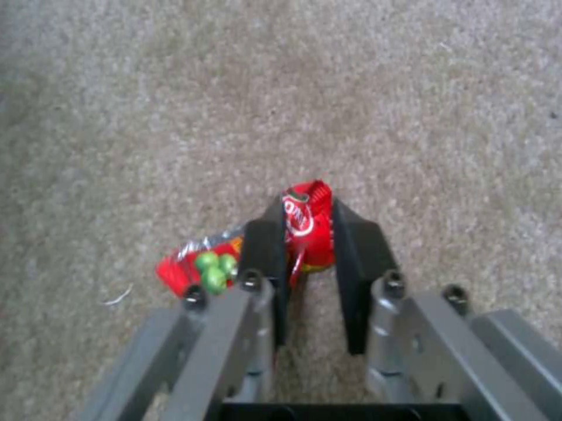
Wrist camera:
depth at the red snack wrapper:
12.1 centimetres
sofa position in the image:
sofa not found
